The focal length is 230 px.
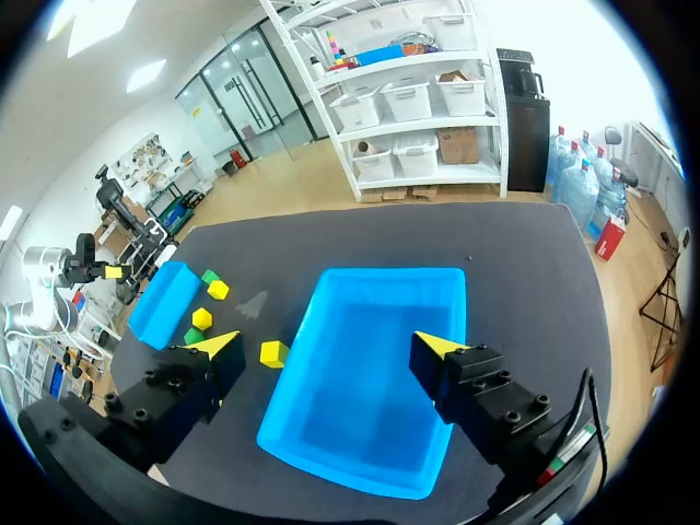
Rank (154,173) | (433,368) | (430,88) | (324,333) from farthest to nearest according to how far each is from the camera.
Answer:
(154,173), (430,88), (324,333), (433,368)

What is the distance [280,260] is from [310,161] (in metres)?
2.62

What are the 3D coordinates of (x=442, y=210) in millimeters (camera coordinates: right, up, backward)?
(191, 81, -380)

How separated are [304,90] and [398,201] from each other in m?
2.41

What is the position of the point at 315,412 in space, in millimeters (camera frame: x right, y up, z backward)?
(-25, -190, -232)

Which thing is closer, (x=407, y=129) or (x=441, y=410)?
(x=441, y=410)

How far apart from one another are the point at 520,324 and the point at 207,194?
4.80 m

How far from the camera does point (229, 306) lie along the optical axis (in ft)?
1.41

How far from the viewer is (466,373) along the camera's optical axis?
0.06 meters

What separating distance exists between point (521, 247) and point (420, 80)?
1381mm

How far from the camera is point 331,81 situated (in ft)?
3.64

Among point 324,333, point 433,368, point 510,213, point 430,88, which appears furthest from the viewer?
point 430,88

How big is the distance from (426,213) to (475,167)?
1268mm

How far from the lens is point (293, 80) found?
255.8cm

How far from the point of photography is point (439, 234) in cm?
35.0

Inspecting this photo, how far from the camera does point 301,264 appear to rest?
0.43 m

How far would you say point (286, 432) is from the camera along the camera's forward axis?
200 mm

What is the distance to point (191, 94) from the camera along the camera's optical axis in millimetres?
2998

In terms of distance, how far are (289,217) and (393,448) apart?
524 millimetres

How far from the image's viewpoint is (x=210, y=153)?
4126 millimetres

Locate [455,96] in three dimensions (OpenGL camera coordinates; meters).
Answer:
(0.642, 0.857, -0.903)

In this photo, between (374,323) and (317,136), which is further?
(317,136)

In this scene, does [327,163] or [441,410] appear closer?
[441,410]
